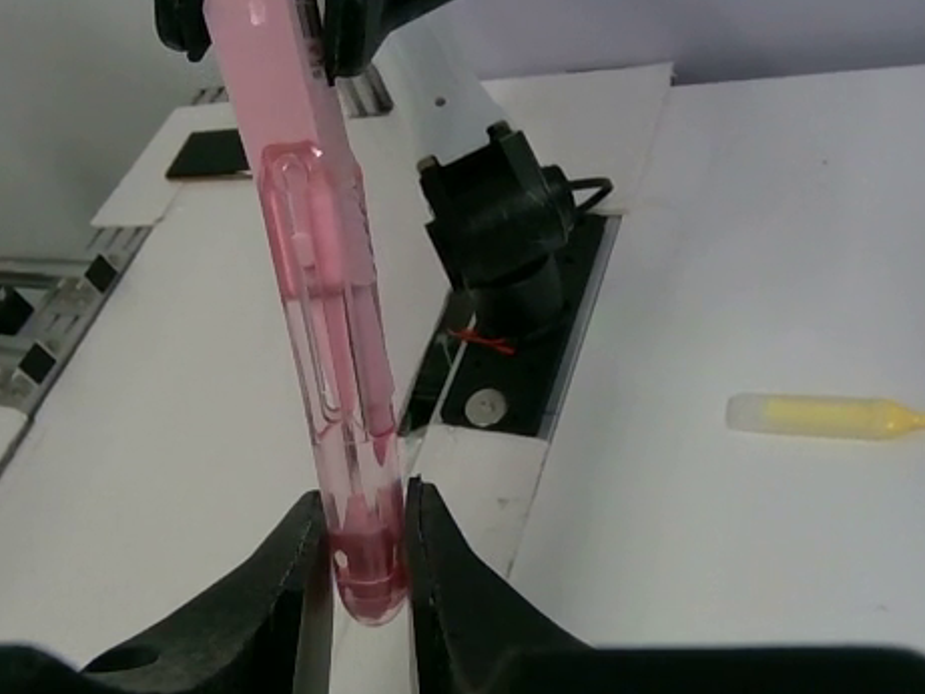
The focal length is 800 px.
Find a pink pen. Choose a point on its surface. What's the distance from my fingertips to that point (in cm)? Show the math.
Where the fingertips would meet: at (373, 499), depth ~ 14.9 cm
Pink pen: at (261, 1), depth ~ 10.5 cm
Forward = object depth - fingertip depth = 10.5 - 14.9 = -4.4 cm
Right of the fingertips ~ -1.3 cm
Down from the fingertips ~ -7.2 cm
Total distance = sqrt(forward**2 + right**2 + down**2) = sqrt((-4.4)**2 + (-1.3)**2 + (-7.2)**2) = 8.5 cm
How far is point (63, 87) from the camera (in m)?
1.06
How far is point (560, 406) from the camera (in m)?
0.52
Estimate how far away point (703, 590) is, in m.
0.41
